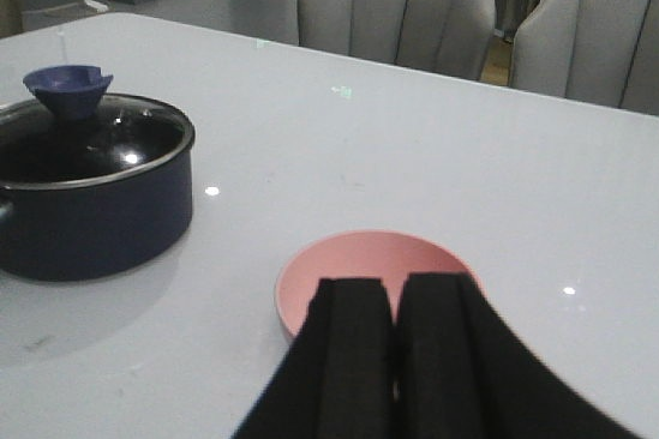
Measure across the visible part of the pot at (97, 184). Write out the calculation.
Actual size ~ 13.5 cm
Edge pixels: (97, 106), (97, 276)
Size in pixels = 276 - 106 = 170 px
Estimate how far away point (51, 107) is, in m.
0.44
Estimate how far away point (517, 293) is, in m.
0.47
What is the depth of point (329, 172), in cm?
62.8
